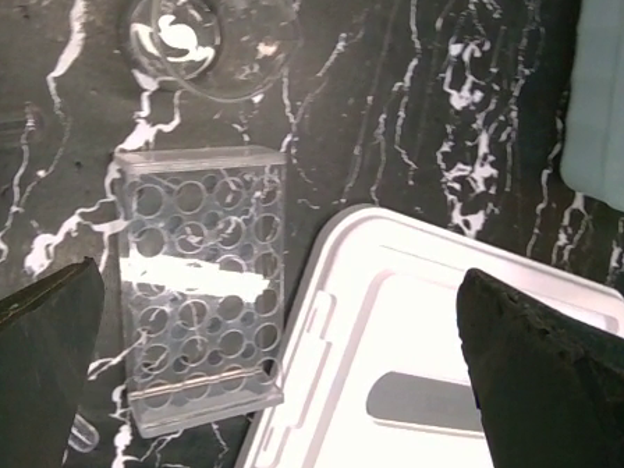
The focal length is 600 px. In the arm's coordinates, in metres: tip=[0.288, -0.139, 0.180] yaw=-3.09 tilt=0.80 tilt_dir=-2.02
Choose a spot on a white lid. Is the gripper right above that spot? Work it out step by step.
White lid: at (354, 465)
Where the gripper would land: (129, 185)
Gap right in the image ≈ 0.127 m
Gap up in the image ≈ -0.185 m
Image right, in the arm's axes = (cos(yaw), sin(yaw)) = (cos(-3.09), sin(-3.09)) = (-0.999, -0.052)
Image up, in the arm's axes = (-sin(yaw), cos(yaw)) = (0.052, -0.999)
Move = gap right × image right + gap up × image up = 0.127 × (-0.999, -0.052) + (-0.185) × (0.052, -0.999) = (-0.136, 0.178) m
Target = tip + move = (0.288, -0.139) + (-0.136, 0.178) = (0.152, 0.039) m
Distance to move = √((-0.136)² + 0.178²) = 0.224 m
Lined up (within 0.02 m)? 0.224 ≥ 0.02, so no
